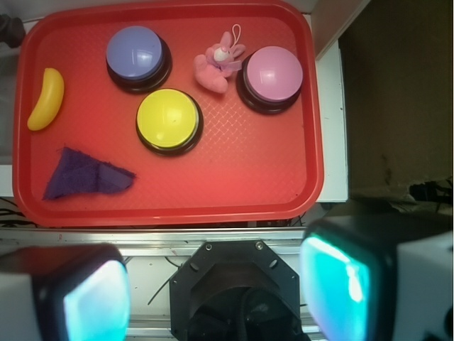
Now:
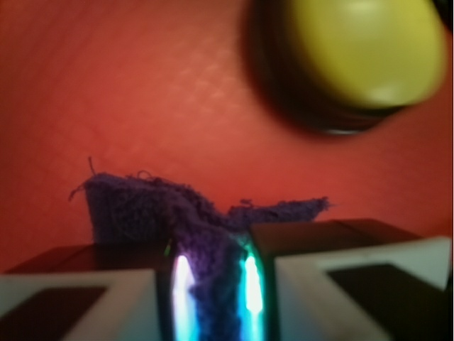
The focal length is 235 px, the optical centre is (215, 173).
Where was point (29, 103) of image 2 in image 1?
[74, 130]
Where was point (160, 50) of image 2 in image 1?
[119, 119]
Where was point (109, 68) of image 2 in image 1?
[102, 123]
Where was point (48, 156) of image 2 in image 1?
[76, 148]
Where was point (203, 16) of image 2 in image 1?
[135, 110]
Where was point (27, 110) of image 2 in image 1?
[73, 132]
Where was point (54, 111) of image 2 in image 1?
[82, 134]
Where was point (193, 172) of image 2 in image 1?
[121, 162]
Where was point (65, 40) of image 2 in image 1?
[90, 112]
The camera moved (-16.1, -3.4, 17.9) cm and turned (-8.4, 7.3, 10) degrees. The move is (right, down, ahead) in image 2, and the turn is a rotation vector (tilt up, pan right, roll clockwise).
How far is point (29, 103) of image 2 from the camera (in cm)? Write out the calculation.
In image 1: (74, 130)
Lens distortion: too large to triangulate
Depth by eye ≈ 10.2 cm
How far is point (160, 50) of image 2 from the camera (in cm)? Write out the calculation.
In image 1: (119, 119)
Lens distortion: small
Corrected for the turn = (119, 119) rotated by (8.4, -7.3, -10) degrees = (65, 99)
Disparity in x = 65 − 160 = -95 px
Pixels from centre = 65 − 215 = -150 px
Depth = (focal length × move right − pixels from centre × move ahead) / disparity = (235 × (-16.1) − (-150) × 17.9) / (-95) = (-3783.5 − (-2685)) / (-95) = -1098.5 / (-95) = 11.6 cm
